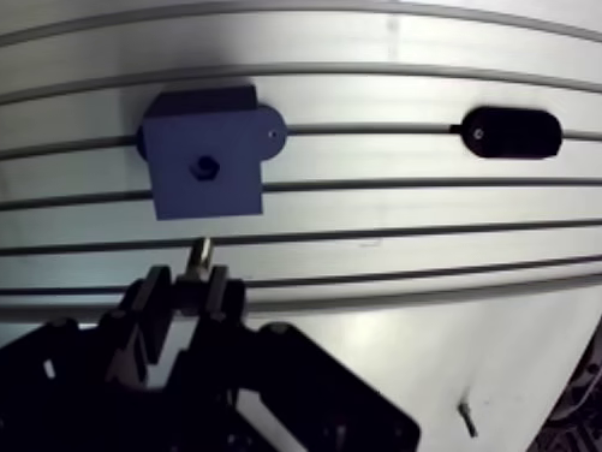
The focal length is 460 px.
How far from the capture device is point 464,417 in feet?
1.813

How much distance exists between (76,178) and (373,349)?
1.125 feet

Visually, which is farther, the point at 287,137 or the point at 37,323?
the point at 37,323

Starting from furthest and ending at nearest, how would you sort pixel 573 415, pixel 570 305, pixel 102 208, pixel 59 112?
1. pixel 573 415
2. pixel 570 305
3. pixel 102 208
4. pixel 59 112

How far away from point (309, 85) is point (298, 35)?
0.041 meters

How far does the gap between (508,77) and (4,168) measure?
450 mm

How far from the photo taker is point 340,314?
450 millimetres

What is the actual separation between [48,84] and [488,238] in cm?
42.5

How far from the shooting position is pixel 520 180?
0.411 meters

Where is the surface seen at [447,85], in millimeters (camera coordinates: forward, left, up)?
(353, -121, 115)

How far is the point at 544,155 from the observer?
36.4 centimetres

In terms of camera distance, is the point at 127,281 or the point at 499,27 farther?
the point at 127,281

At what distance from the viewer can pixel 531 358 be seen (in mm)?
524

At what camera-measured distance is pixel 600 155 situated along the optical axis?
0.401 m

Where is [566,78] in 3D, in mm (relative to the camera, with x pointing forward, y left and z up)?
(366, -251, 139)

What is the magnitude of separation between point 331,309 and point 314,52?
243 millimetres

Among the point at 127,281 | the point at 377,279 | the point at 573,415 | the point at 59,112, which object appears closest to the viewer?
the point at 59,112

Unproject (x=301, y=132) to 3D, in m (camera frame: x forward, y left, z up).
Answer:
(0.367, 0.000, 0.075)

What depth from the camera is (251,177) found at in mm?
301

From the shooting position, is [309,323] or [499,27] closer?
[499,27]

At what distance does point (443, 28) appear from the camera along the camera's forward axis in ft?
1.078

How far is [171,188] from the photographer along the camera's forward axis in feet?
0.979

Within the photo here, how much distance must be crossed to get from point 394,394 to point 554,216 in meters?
0.280
